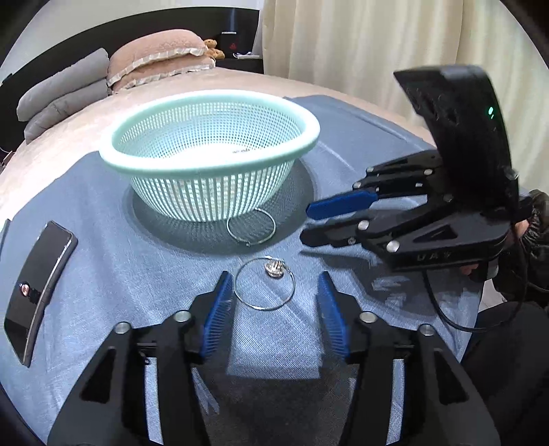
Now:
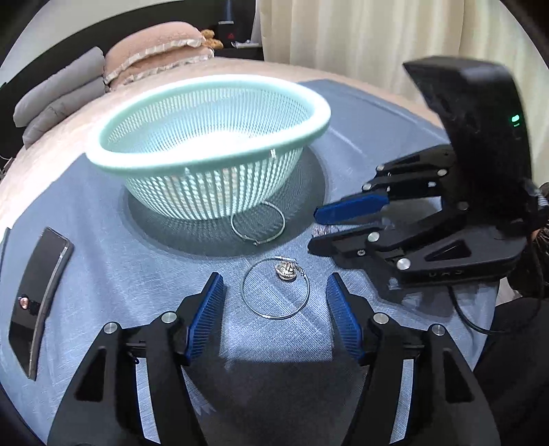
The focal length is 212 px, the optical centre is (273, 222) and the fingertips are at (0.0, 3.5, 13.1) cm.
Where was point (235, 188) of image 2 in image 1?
[233, 194]
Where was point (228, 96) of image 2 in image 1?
[228, 110]
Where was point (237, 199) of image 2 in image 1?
[234, 204]
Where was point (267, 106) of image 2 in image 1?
[264, 121]
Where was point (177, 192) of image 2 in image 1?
[182, 195]
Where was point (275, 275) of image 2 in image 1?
[264, 272]
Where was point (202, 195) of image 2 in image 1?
[204, 198]
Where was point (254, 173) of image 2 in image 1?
[250, 181]
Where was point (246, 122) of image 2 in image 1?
[244, 135]
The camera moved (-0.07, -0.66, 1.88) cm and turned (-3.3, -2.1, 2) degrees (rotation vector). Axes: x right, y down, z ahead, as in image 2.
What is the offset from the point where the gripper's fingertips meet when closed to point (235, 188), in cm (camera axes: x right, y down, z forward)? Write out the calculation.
Same point in image 1: (233, 194)
Lens distortion: small
Corrected for the turn = (233, 194) rotated by (3.3, 2.1, -2) degrees = (240, 183)
Parallax in x = 240 - 235 = 5 px, too small to triangulate
Depth ≈ 12.3 cm
Right of the camera = (x - centre x) * depth / focal length = (235 - 273) * 12.3 / 212 = -2.2 cm
Down from the camera = (y - centre y) * depth / focal length = (188 - 222) * 12.3 / 212 = -2.0 cm
From the fingertips = (right, down, depth) - fingertips = (-2.2, -2.0, 12.3) - (0.0, 3.5, 13.1) = (-2.2, -5.5, -0.8) cm
Is that point where the fingertips would close? no
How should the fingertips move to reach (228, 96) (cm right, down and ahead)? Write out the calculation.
Same point in image 1: (228, 110)
Lens distortion: too large to triangulate
Depth ≈ 22.1 cm
Right of the camera ≈ -5.5 cm
Down from the camera ≈ -15.5 cm
From the fingertips = (right, down, depth) - fingertips = (-5.5, -15.5, 22.1) - (0.0, 3.5, 13.1) = (-5.5, -19.0, 9.0) cm
Is that point where the fingertips would close? no
